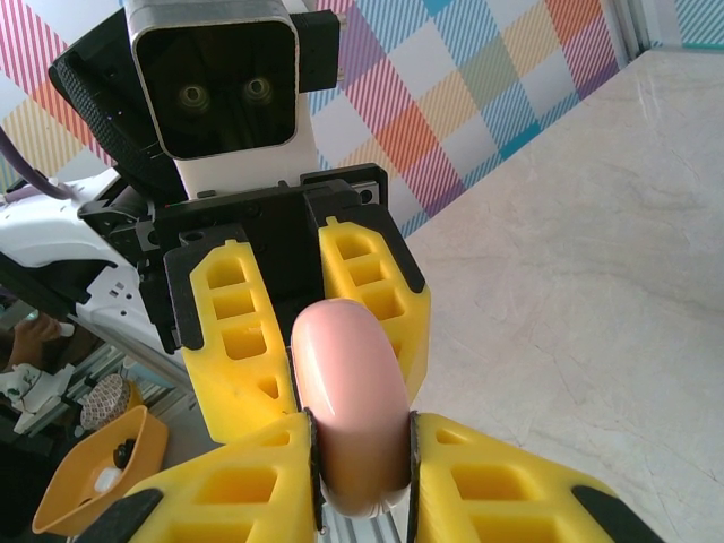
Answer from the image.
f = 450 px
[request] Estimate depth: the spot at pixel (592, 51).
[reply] 77.8 centimetres
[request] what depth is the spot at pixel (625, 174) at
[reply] 57.8 centimetres
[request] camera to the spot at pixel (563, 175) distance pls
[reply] 64.6 centimetres
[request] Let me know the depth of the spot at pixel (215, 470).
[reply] 6.9 centimetres
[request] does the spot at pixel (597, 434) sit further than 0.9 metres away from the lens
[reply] No
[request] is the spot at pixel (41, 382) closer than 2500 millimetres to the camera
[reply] Yes
